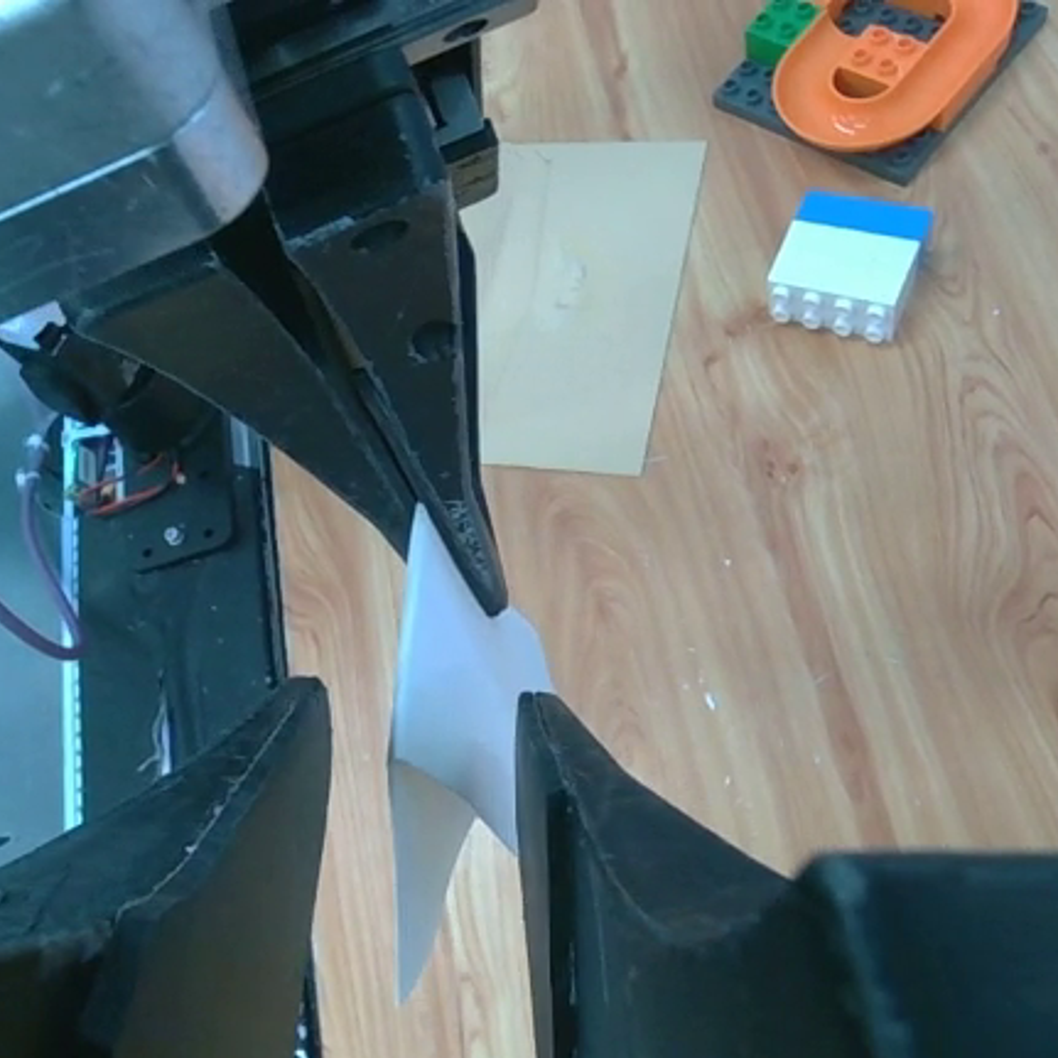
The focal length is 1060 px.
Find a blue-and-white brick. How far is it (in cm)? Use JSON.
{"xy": [843, 268], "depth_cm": 52.0}
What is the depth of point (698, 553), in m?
0.522
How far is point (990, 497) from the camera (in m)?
0.488
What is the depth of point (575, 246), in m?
0.614
